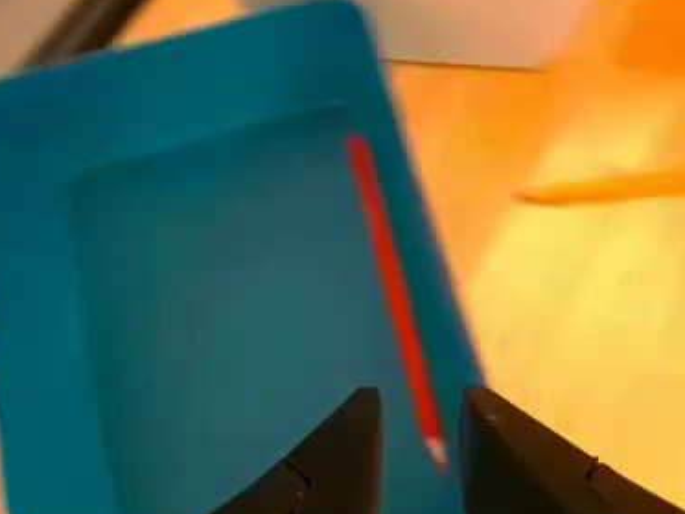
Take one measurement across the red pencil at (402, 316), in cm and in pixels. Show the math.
Actual size ≈ 17.4 cm
Edge pixels: (355, 134), (442, 467)
Size in the image = sqrt((442 - 355)^2 + (467 - 134)^2) = 344 px
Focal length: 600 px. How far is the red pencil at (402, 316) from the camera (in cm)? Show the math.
Depth = focal length * actual size / size in the image = 600 * 17.4 / 344 = 30.3 cm
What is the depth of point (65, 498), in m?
0.23
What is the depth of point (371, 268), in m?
0.30
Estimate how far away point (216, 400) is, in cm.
28.3
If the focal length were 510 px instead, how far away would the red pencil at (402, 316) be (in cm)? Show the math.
Depth = focal length * actual size / size in the image = 510 * 17.4 / 344 = 25.8 cm
